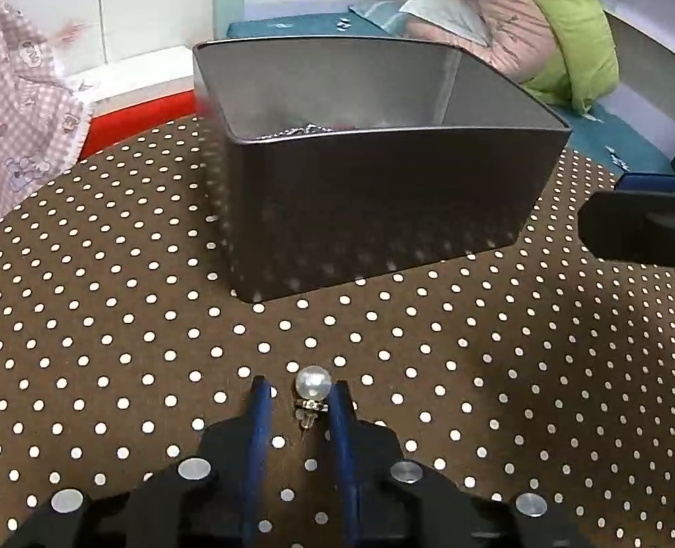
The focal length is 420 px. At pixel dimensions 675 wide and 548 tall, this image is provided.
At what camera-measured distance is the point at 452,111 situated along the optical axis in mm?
221

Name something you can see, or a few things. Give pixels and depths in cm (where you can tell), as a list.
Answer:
- metal tin (387, 192): 13.4 cm
- polka-dot tablecloth (97, 340): 13.0 cm
- pearl ring (313, 391)

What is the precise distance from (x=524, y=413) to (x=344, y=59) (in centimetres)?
17.6

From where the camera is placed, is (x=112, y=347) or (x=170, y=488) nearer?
(x=170, y=488)

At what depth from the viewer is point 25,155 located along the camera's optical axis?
0.741 m

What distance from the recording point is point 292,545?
0.098 metres

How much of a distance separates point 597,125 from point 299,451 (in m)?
1.470

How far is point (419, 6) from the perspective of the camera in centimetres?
116.6

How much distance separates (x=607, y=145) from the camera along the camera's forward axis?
103.6 cm

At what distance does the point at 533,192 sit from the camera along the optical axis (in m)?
0.170

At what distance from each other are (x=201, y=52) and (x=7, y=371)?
6.00 inches

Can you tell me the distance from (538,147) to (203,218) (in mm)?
146

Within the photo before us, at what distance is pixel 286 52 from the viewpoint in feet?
0.564

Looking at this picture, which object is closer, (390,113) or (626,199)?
(626,199)

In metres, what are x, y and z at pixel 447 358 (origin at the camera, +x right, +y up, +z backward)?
(0.041, -0.031, -0.148)

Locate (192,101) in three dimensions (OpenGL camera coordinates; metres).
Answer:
(-0.383, 0.473, -1.006)

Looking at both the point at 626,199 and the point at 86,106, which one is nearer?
the point at 626,199

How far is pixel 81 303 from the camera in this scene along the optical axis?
139mm
